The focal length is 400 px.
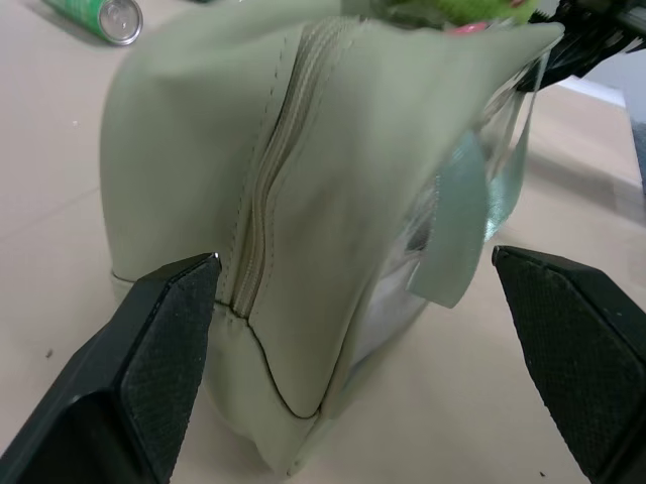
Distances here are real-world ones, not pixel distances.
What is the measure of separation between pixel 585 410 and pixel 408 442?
0.130 metres

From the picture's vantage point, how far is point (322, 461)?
16.5cm

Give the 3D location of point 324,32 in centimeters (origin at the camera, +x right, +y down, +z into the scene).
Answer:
(0.0, -5.0, 9.3)

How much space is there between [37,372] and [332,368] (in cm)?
14.8

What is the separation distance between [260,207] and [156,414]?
0.052m

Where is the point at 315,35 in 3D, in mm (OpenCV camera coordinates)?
(-2, -49, 93)

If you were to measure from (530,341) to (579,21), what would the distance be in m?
0.259

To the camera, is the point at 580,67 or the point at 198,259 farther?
the point at 580,67

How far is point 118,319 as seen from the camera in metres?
0.068

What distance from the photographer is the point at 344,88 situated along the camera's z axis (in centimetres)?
8.9

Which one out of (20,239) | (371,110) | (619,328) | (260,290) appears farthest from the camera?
(20,239)

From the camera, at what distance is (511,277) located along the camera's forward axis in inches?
3.75

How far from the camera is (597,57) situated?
0.840 feet

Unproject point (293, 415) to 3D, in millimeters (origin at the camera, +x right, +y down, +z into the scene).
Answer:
(-10, 54, 123)

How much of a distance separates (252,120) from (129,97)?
0.120 ft

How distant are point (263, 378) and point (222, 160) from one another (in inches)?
2.61

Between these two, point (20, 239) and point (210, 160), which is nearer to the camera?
point (210, 160)

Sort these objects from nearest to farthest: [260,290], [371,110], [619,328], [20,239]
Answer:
[619,328]
[371,110]
[260,290]
[20,239]

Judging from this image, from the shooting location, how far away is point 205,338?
3.58 inches

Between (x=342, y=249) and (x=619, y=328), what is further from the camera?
(x=342, y=249)

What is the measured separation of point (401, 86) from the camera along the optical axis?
0.290ft

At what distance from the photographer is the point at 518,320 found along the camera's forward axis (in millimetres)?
94

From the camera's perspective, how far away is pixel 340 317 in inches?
3.93
